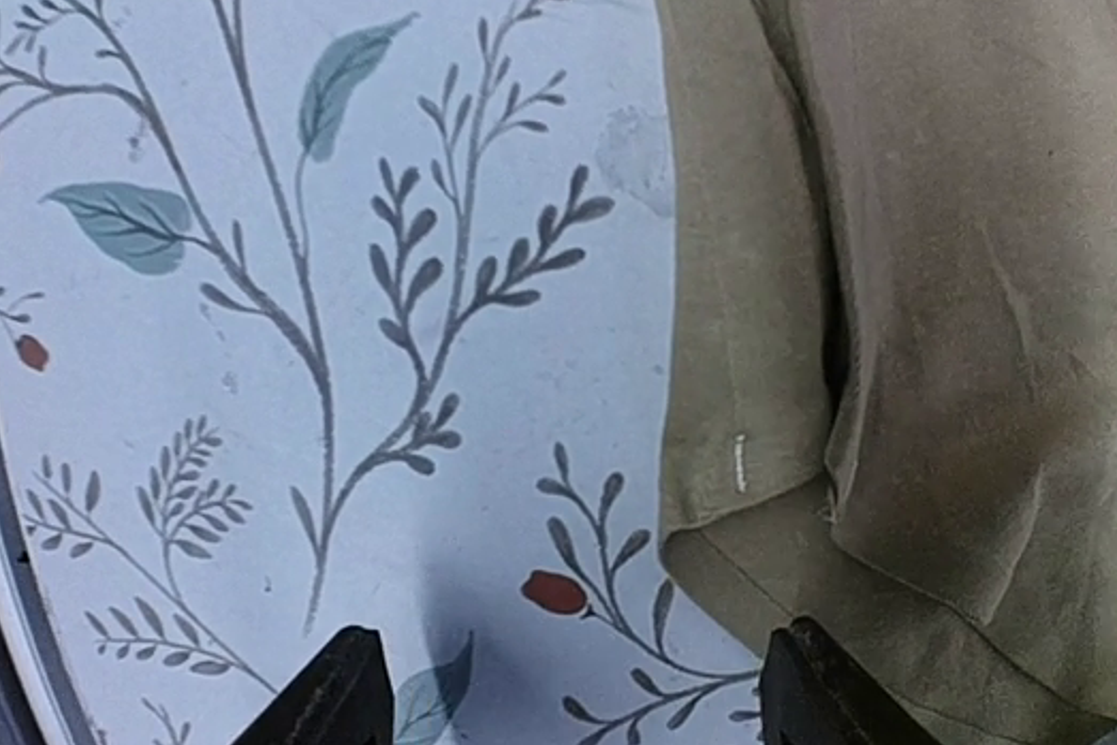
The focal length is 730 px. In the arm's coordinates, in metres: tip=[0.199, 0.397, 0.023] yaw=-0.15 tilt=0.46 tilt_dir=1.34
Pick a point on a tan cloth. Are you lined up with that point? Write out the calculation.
Tan cloth: pixel (955, 67)
Where the gripper would land: (572, 608)
Error right in the picture ≈ 0.067 m
Error up in the picture ≈ 0.088 m
Picture right, in the arm's axes = (cos(yaw), sin(yaw)) = (cos(-0.15), sin(-0.15)) = (0.989, -0.149)
Picture up, in the arm's axes = (-sin(yaw), cos(yaw)) = (0.149, 0.989)
Move = error right × picture right + error up × picture up = 0.067 × (0.989, -0.149) + 0.088 × (0.149, 0.989) = (0.079, 0.077) m
Goal = tip + move = (0.199, 0.397) + (0.079, 0.077) = (0.278, 0.474) m
Distance to move = √(0.079² + 0.077²) = 0.110 m
Lined up (within 0.02 m)? 0.110 ≥ 0.02, so no
